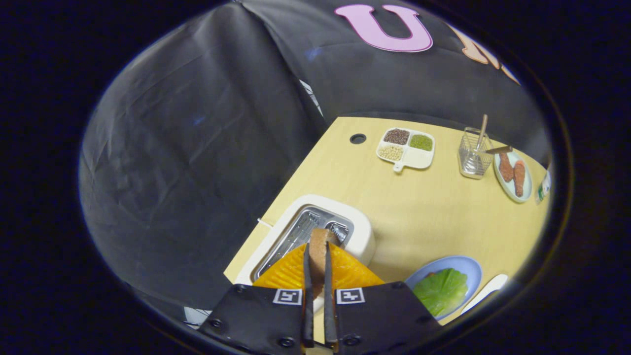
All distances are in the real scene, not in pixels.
Euclidean distance point (409, 124) to point (425, 162):
22.3 cm.
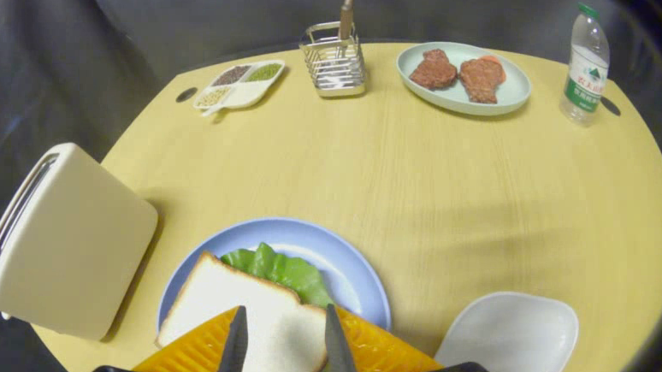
Euclidean distance point (339, 78) to point (203, 54):
53.1 cm.
